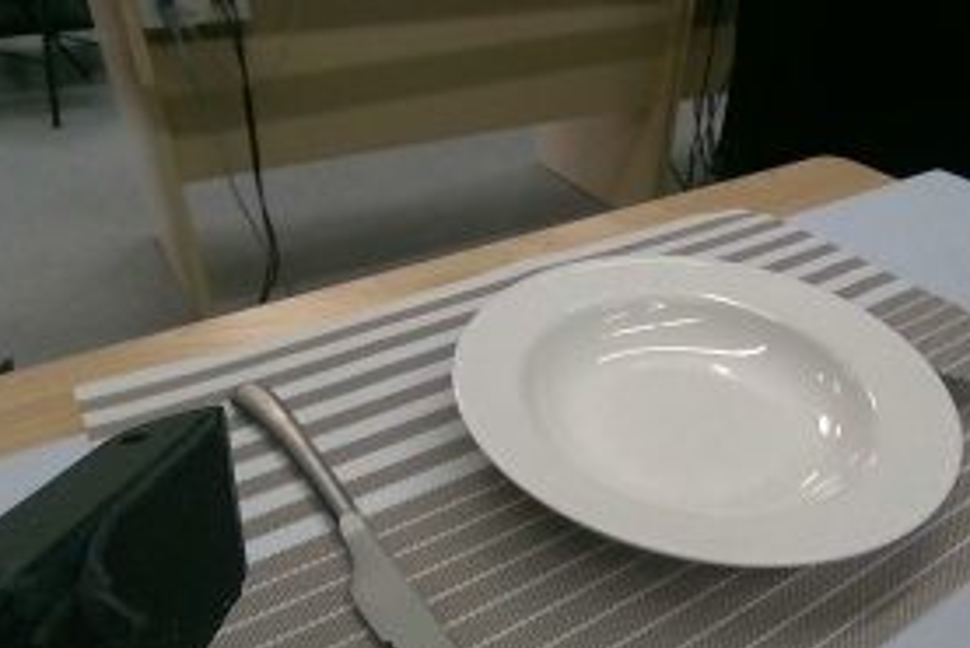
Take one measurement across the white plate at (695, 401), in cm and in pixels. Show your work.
Physical span: about 20.6 cm
Edge pixels: (455, 354), (958, 466)
Apparent span = sqrt((958 - 455)^2 + (466 - 354)^2) = 515 px
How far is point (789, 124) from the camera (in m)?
1.470
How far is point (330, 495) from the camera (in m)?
0.306
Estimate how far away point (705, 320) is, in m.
0.393
